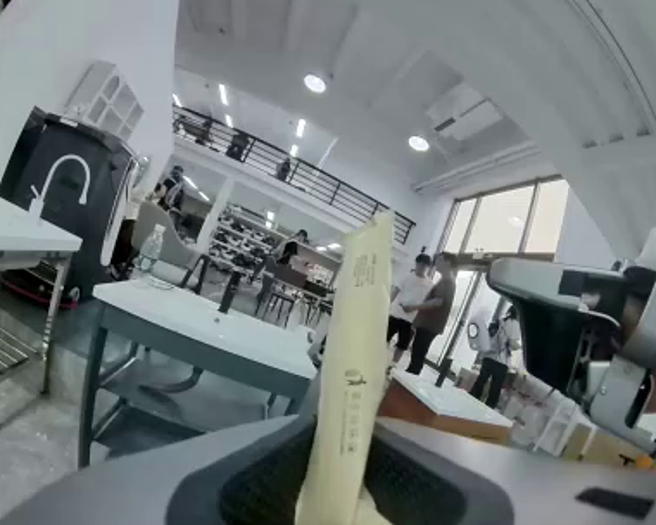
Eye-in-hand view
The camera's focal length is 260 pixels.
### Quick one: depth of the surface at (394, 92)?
Around 524.2 centimeters

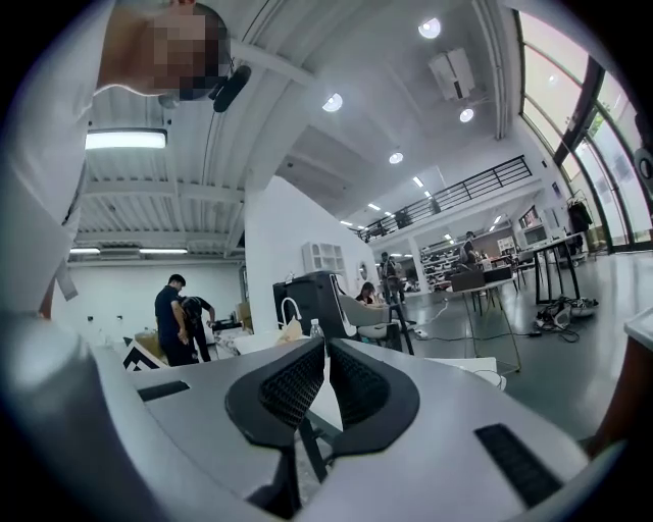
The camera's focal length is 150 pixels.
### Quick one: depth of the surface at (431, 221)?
Around 475.1 centimeters

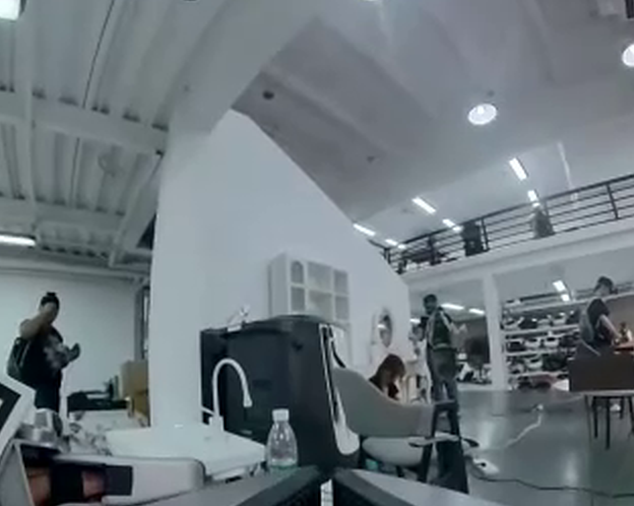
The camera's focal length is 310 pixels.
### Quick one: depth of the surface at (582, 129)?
Around 445.2 centimeters

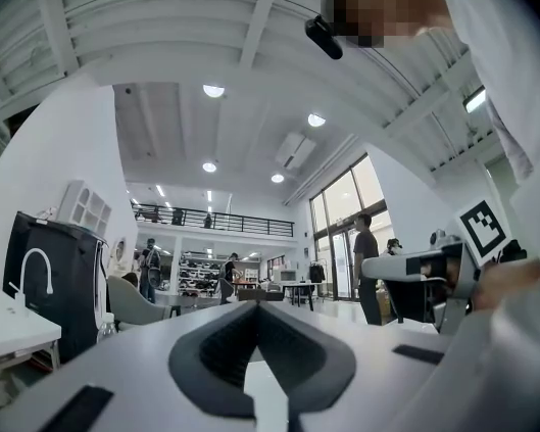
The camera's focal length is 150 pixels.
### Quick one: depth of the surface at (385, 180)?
Around 344.1 centimeters

